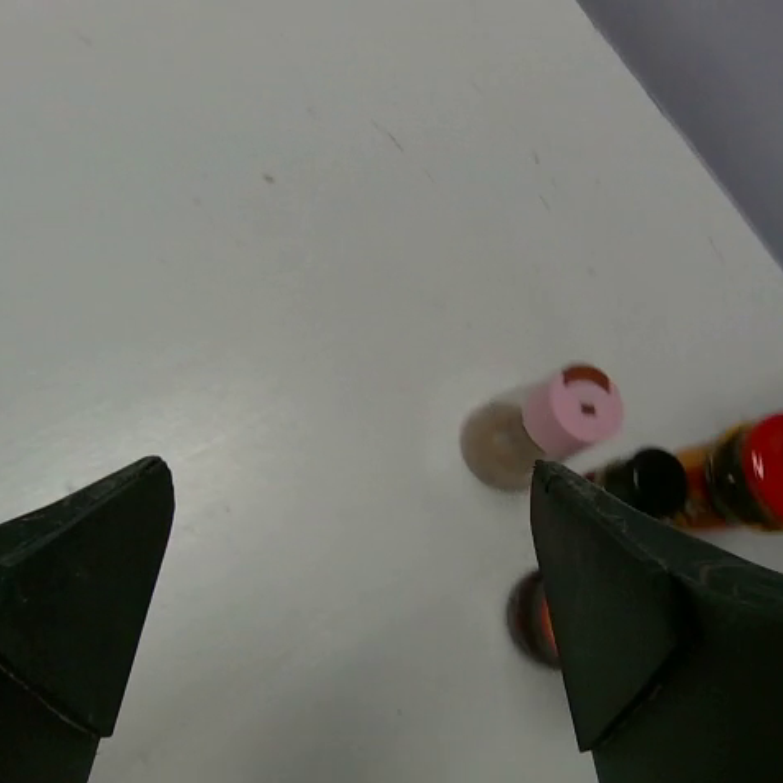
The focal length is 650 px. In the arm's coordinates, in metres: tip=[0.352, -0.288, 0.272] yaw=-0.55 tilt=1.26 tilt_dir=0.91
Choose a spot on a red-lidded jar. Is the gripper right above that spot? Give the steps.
Red-lidded jar: at (775, 476)
Spot straight below the gripper: (230, 573)
Offset right in the image ≈ 0.271 m
Offset up in the image ≈ 0.045 m
Image right, in the arm's axes = (cos(yaw), sin(yaw)) = (cos(-0.55), sin(-0.55)) = (0.853, -0.523)
Image up, in the arm's axes = (-sin(yaw), cos(yaw)) = (0.523, 0.853)
Move = offset right * image right + offset up * image up = 0.271 * (0.853, -0.523) + 0.045 * (0.523, 0.853) = (0.255, -0.103) m
New position = tip + move = (0.352, -0.288) + (0.255, -0.103) = (0.607, -0.391) m
Length of the move = sqrt(0.255^2 + (-0.103)^2) = 0.275 m
Lined up (within 0.02 m)? 0.275 >= 0.02, so no
